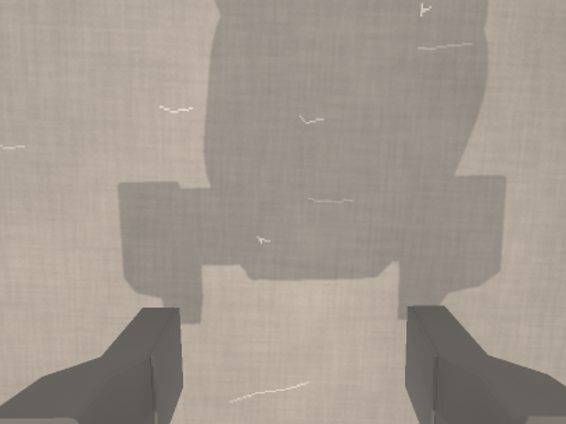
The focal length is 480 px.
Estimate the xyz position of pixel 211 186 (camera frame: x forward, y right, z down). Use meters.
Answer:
(0.148, -0.022, -0.008)

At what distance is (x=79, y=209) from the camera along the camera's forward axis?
5.88 inches

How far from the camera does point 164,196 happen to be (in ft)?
0.486

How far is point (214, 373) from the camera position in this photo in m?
0.164

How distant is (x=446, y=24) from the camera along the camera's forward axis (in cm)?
13.5

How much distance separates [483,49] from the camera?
0.449 ft

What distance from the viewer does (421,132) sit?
0.143 meters

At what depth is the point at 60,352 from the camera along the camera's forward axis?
0.531ft

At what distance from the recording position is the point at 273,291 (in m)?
0.157

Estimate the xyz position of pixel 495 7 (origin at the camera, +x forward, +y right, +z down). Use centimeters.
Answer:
(13.4, 6.1, -5.9)

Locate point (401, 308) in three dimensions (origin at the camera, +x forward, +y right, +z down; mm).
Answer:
(158, 38, 31)

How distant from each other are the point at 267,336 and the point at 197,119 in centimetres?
7.3

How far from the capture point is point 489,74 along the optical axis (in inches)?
5.46
